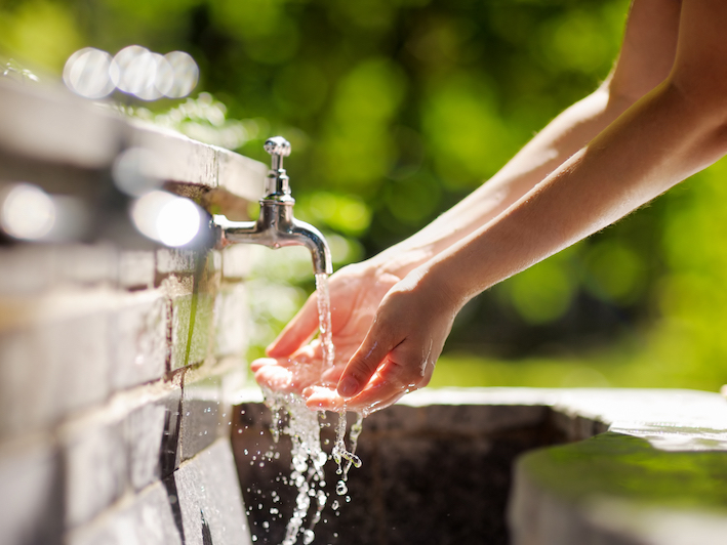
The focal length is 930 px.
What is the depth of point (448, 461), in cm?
92.0
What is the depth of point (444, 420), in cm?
92.4
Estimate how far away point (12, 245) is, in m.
0.514
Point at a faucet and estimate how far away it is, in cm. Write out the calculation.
Pixel: (276, 217)
Opposite edges: (263, 147), (315, 274)
Apparent size = sqrt((315 - 263)**2 + (274 - 147)**2) = 137 px
True size ~ 11.5 cm
Distance from the camera = focal length * true size / apparent size = 930 * 11.5 / 137 = 78.1 cm
